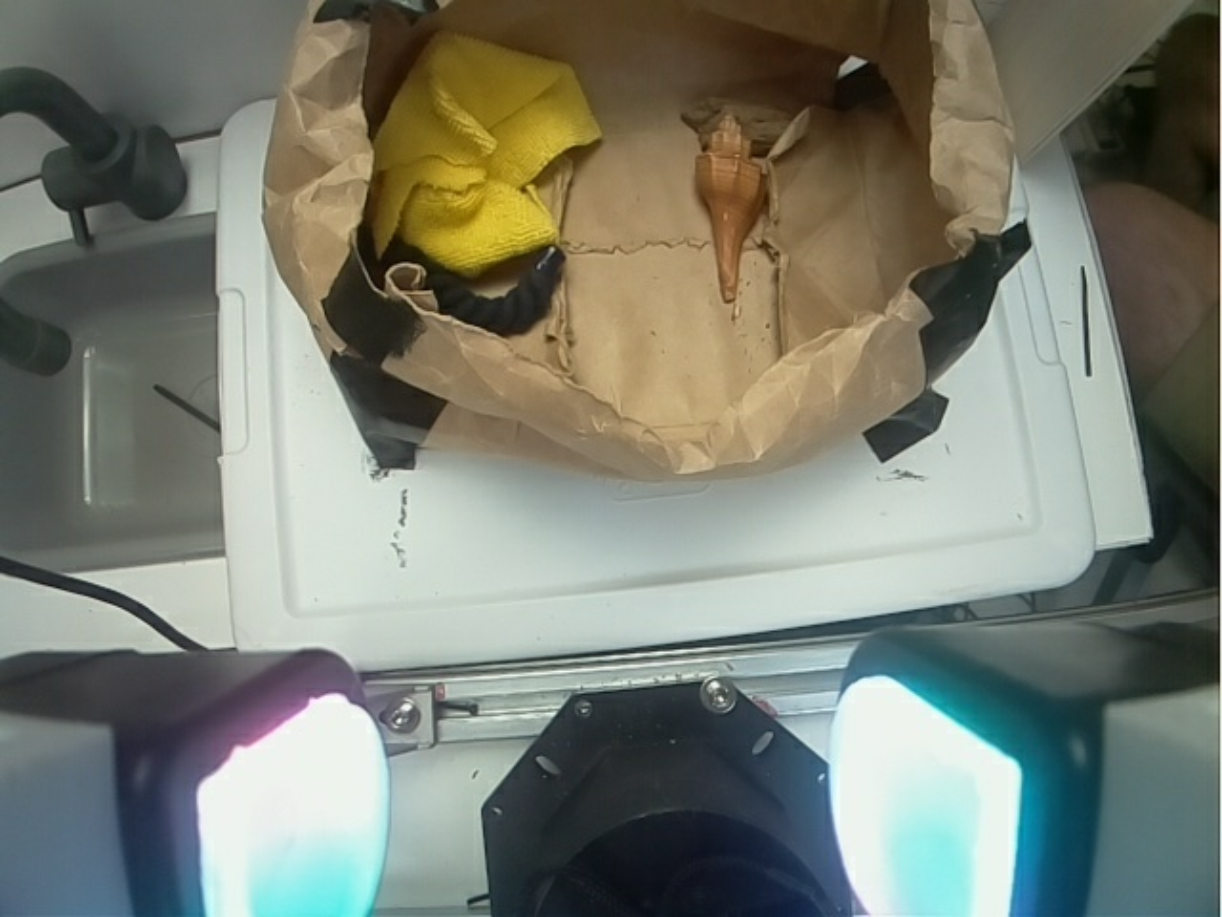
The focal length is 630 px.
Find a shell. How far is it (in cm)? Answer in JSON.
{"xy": [732, 190], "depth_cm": 28.7}
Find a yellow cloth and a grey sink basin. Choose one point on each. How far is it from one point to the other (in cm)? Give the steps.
Yellow cloth: pixel (470, 142), depth ~ 26.3 cm
Grey sink basin: pixel (104, 411), depth ~ 39.8 cm
Offset in the image plane ~ 28.7 cm
Depth offset = 39.8 - 26.3 = 13.5 cm
Straight-line distance = sqrt(offset in the image plane**2 + depth offset**2) = sqrt(28.7**2 + 13.5**2) = 31.7 cm
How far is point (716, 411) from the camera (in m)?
0.298
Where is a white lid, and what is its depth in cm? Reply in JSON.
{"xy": [667, 553], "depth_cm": 29.5}
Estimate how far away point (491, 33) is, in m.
0.269
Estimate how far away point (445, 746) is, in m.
0.289
